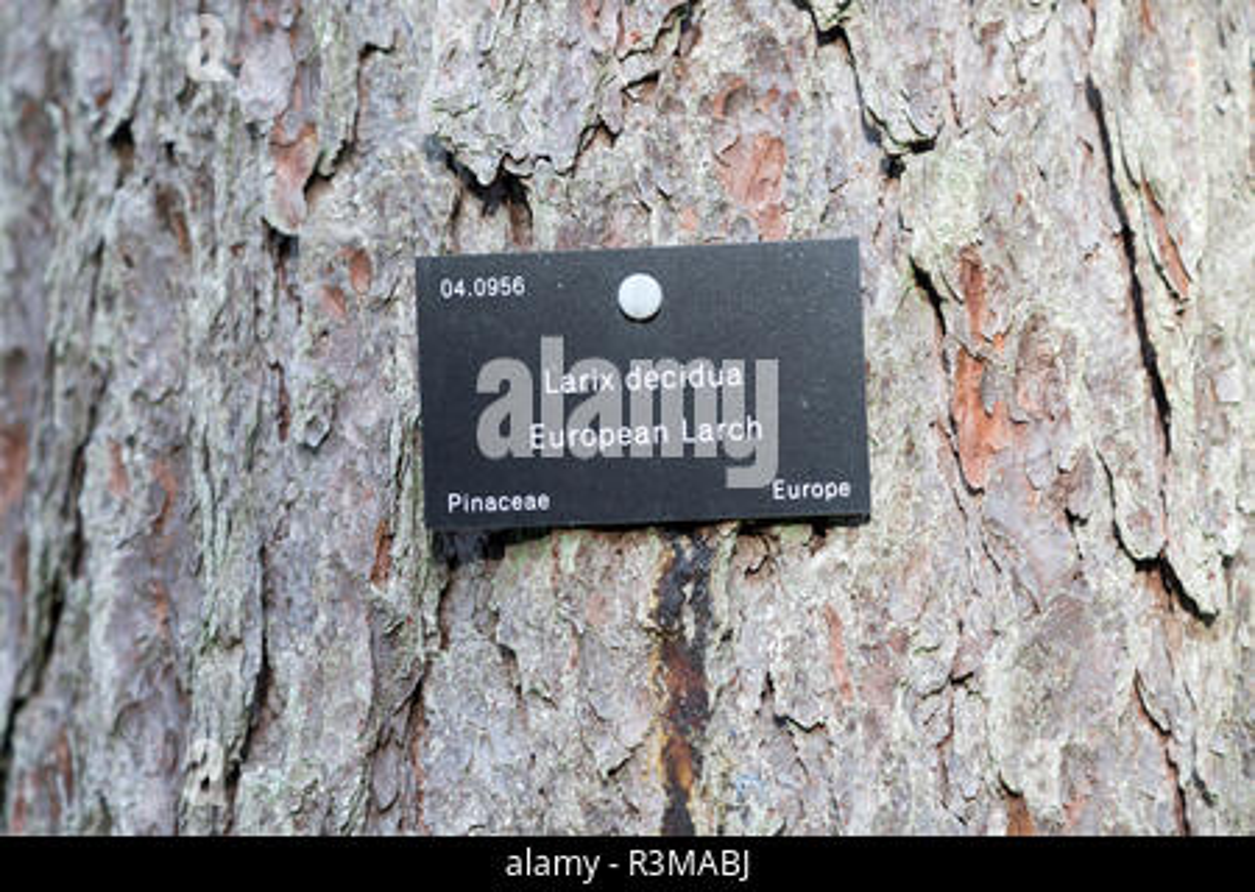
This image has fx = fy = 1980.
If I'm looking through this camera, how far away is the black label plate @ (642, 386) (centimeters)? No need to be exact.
about 47cm
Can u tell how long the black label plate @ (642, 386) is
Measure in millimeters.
about 103mm
